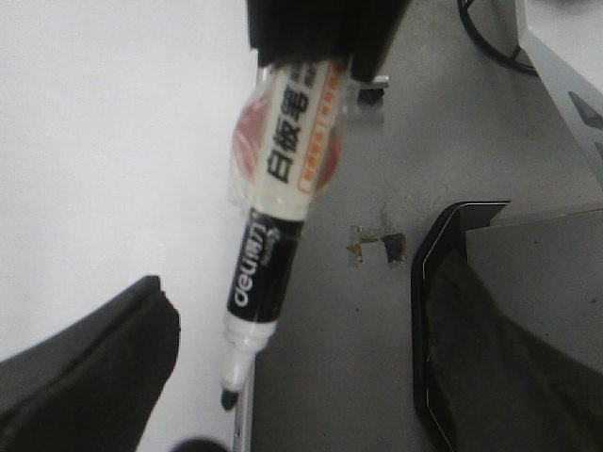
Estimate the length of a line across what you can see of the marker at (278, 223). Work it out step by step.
Actual span ≈ 8.2 cm
Endpoints: (247, 376), (312, 63)
Span in the image = √((312 − 247)² + (376 − 63)²) = 320 px
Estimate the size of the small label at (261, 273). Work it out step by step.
Actual span ≈ 2.7 cm
Endpoints: (249, 319), (276, 218)
Span in the image = √((276 − 249)² + (319 − 218)²) = 105 px
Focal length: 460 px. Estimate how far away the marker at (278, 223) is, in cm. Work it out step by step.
Distance from the camera = focal length × actual span / span in the image = 460 × 8.2 / 320 = 11.8 cm
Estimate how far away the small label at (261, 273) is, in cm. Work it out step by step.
Distance from the camera = focal length × actual span / span in the image = 460 × 2.7 / 105 = 11.8 cm
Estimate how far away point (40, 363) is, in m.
0.074
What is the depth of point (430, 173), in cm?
106.5
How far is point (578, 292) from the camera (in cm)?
55.1
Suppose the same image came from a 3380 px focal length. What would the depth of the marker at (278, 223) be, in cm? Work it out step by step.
Distance from the camera = focal length × actual span / span in the image = 3380 × 8.2 / 320 = 86.6 cm
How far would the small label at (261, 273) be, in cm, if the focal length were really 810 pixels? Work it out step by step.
Distance from the camera = focal length × actual span / span in the image = 810 × 2.7 / 105 = 20.8 cm
